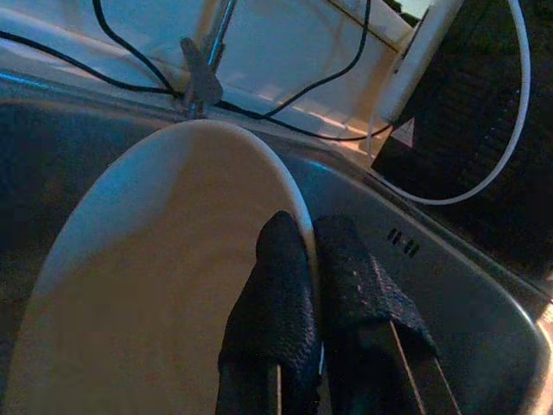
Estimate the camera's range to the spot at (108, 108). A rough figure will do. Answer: 335mm
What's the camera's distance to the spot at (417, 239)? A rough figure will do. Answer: 456mm
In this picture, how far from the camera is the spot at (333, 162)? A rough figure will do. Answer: 544mm
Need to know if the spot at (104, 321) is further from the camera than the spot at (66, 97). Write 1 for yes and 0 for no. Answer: 0
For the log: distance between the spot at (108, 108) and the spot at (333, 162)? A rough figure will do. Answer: 326mm
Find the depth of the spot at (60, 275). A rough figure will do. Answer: 159mm
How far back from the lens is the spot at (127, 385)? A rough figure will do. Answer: 152mm
